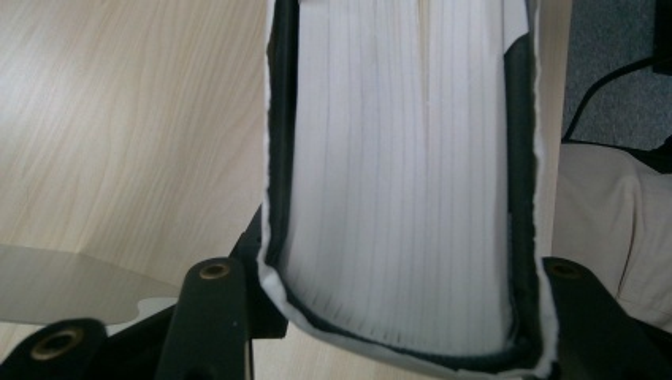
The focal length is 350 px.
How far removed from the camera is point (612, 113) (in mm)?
1009

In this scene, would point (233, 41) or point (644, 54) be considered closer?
point (233, 41)

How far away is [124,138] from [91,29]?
0.407 ft

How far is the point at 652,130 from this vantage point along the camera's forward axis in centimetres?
98.8

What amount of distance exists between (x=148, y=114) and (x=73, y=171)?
0.076m

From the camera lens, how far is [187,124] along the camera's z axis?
0.291 m

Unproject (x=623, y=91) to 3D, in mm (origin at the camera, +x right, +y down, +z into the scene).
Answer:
(864, -299, 1026)

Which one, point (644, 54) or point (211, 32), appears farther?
point (644, 54)

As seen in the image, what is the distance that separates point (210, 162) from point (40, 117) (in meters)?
0.163

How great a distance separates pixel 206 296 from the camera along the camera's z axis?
0.214 feet

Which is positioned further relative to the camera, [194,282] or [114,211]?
[114,211]

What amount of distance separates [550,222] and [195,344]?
27.3 cm

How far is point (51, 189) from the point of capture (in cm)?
28.1

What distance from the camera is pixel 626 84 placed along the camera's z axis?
103.1 centimetres

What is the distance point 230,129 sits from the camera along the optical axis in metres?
0.288

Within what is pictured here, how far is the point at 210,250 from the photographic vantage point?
0.859ft

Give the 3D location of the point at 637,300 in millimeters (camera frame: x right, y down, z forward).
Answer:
(267, 97, 302)

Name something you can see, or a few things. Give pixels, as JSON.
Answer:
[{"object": "page block", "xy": [404, 174]}]
